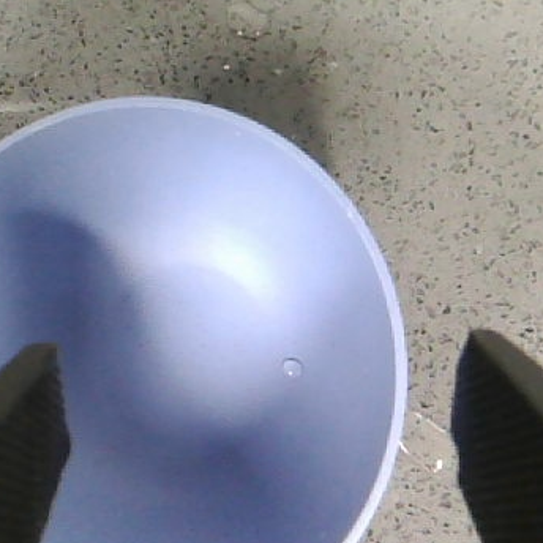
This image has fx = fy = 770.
### Is the gripper currently to the right of the bowl at (158, 239), so that it must move left?
yep

### If the hand keeps moving straight where it points, how far until the fingertips are level with the bowl at (158, 239)? Measure in cm. Roughly is fine.
15 centimeters

